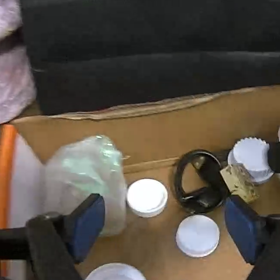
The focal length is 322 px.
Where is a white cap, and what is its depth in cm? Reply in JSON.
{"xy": [198, 235], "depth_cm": 20.6}
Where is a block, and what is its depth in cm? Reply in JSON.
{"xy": [240, 180], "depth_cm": 22.6}
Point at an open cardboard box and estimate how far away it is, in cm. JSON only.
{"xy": [165, 125], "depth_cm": 23.0}
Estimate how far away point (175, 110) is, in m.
0.222
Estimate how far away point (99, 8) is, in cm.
23.5
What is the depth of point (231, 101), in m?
0.230
